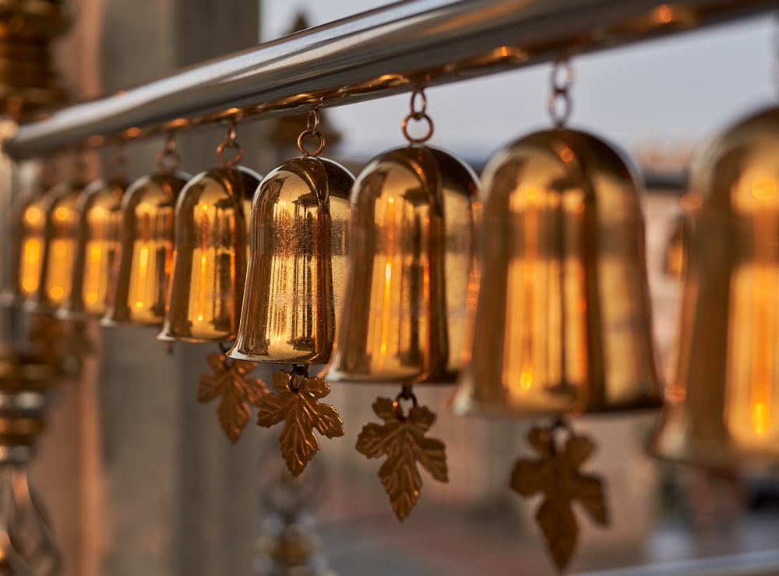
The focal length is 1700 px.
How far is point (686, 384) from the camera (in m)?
0.626
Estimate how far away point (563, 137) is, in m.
0.666
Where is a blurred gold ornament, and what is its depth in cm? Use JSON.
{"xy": [558, 284], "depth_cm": 66.2}
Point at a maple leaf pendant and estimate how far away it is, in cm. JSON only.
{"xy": [403, 449], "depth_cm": 76.2}
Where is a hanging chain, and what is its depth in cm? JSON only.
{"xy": [561, 93], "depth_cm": 70.2}
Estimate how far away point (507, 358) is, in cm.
66.4
